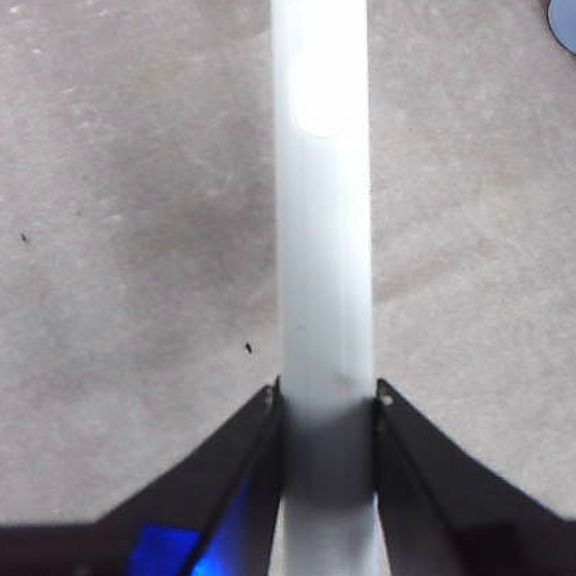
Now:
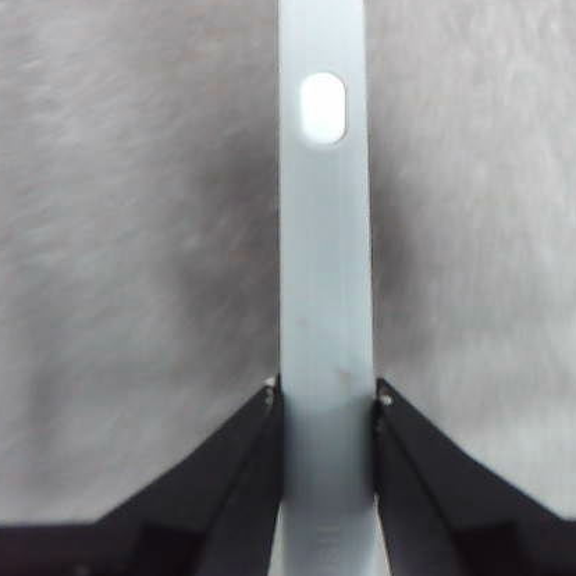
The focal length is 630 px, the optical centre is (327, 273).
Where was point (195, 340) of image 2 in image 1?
[228, 261]
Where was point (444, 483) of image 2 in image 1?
on the gripper
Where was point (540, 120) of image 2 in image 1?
[438, 76]
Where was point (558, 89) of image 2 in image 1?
[446, 54]
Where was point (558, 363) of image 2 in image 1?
[477, 236]
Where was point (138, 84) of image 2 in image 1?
[149, 93]
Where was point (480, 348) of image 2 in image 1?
[424, 234]
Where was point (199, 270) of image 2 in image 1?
[221, 214]
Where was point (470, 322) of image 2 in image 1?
[414, 218]
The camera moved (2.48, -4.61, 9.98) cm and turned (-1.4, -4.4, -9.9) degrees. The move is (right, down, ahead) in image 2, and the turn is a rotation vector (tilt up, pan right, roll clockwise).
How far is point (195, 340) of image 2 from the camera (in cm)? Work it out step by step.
In image 1: (228, 261)
Lens distortion: small
Without the rotation = (228, 261) rotated by (1.4, 4.4, 9.9) degrees = (282, 233)
Shift in y = 233 − 340 = -107 px
Pixels from centre = 233 − 273 = -40 px
Depth = (focal length × move down − pixels from centre × move ahead) / shift = (630 × (-4.61) − (-40) × 9.98) / (-107) = (-2904.3 − (-399.2)) / (-107) = -2505.1 / (-107) = 23.4 cm
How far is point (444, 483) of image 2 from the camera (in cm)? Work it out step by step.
In image 1: it moves with the camera, so can't triangulate
Depth by eye ≈ 8.8 cm
